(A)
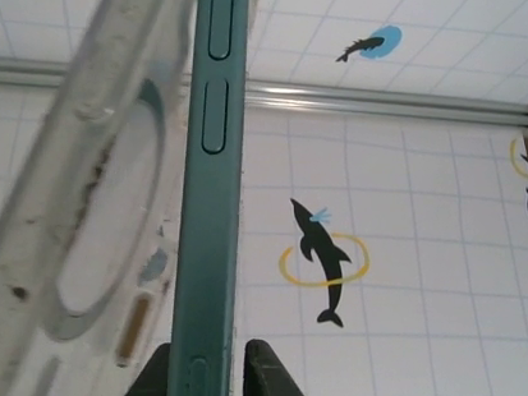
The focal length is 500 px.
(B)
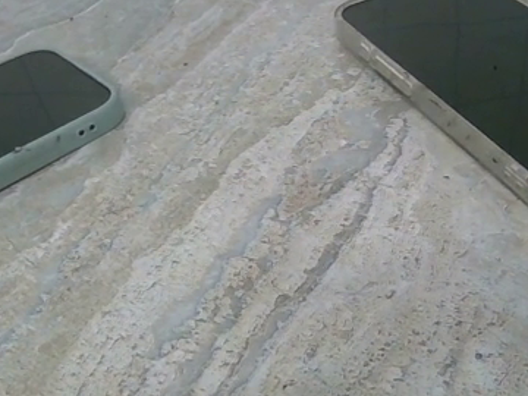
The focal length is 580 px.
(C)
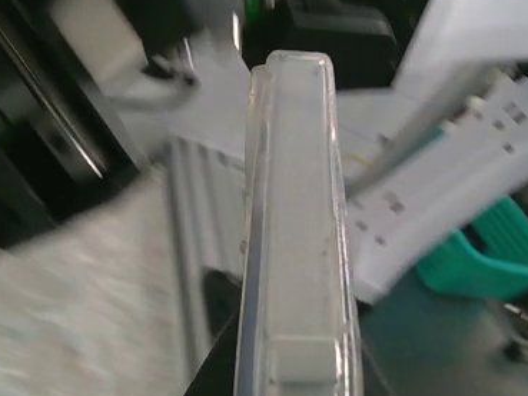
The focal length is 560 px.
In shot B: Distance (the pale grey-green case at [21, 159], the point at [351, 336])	142 millimetres
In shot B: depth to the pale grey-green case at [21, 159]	224 millimetres
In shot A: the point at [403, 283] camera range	750 millimetres
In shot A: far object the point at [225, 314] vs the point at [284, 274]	The point at [284, 274]
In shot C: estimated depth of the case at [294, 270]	62 millimetres
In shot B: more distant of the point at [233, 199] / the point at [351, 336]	The point at [233, 199]
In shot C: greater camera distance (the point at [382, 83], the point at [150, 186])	The point at [150, 186]
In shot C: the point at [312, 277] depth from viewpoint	62 millimetres
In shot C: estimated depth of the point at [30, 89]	120 millimetres
